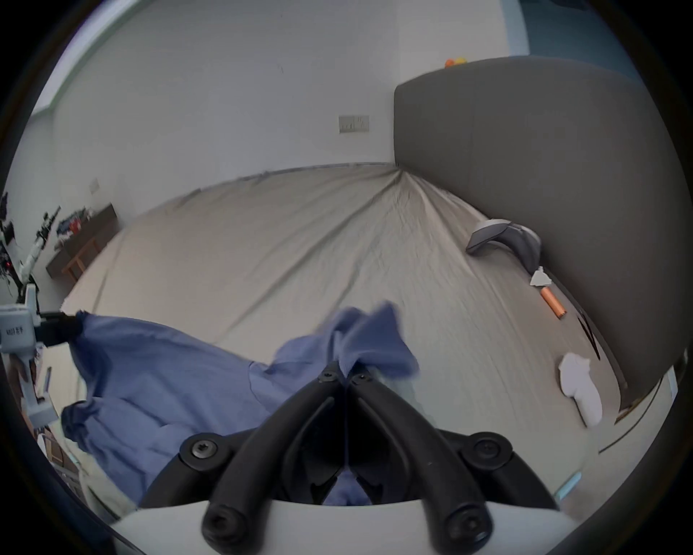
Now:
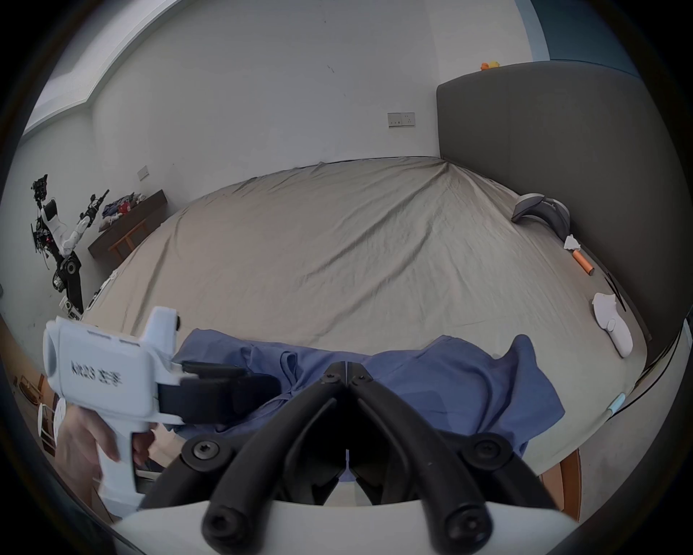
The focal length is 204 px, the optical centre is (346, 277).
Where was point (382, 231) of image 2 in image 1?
[296, 279]
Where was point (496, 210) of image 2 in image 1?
[448, 237]
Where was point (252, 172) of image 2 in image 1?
[196, 184]
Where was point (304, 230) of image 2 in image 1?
[216, 275]
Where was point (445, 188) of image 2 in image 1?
[390, 207]
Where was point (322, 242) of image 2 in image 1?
[228, 296]
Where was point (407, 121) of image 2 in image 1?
[360, 126]
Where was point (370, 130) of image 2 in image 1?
[319, 136]
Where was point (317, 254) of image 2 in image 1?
[220, 314]
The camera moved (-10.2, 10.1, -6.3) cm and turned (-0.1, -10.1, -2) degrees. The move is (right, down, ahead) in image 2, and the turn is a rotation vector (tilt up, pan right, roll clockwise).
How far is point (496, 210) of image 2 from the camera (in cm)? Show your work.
Same point in image 1: (448, 237)
Lens distortion: too large to triangulate
Depth by eye ≈ 45.3 cm
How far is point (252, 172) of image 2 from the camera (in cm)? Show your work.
Same point in image 1: (196, 184)
Lens distortion: too large to triangulate
Depth by eye ≈ 123.5 cm
